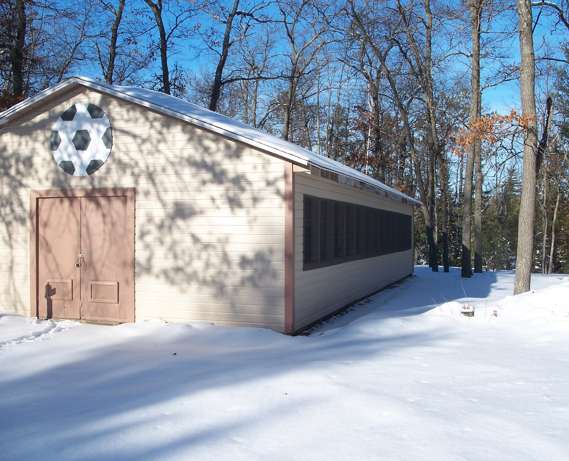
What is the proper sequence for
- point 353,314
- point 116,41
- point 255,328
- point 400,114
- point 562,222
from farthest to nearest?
point 562,222 → point 400,114 → point 116,41 → point 353,314 → point 255,328

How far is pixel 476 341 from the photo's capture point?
19.8ft

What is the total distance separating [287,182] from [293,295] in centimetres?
170

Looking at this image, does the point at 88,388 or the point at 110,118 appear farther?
the point at 110,118

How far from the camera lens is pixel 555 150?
2594 cm

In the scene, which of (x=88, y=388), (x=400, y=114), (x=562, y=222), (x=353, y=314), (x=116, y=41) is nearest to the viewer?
(x=88, y=388)

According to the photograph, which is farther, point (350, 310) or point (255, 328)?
point (350, 310)

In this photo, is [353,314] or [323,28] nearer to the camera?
[353,314]

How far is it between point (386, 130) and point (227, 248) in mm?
21078

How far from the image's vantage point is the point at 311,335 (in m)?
7.31

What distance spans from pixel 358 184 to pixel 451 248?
32052 mm

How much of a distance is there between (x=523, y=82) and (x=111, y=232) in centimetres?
919

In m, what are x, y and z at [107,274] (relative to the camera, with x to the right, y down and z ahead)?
(-3.00, 0.75, 7.78)

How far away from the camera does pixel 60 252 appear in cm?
797

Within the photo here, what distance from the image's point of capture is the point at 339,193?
9406 mm

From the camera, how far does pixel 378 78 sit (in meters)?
23.8

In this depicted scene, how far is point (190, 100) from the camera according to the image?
27.2m

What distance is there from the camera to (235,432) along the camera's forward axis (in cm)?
327

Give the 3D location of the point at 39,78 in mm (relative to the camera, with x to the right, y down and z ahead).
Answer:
(-10369, -6418, 19406)

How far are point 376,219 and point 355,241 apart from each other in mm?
2580

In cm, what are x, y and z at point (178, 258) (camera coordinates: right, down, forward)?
(-172, 46, 742)

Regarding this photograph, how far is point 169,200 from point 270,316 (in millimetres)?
2506

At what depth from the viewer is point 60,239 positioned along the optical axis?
797 centimetres
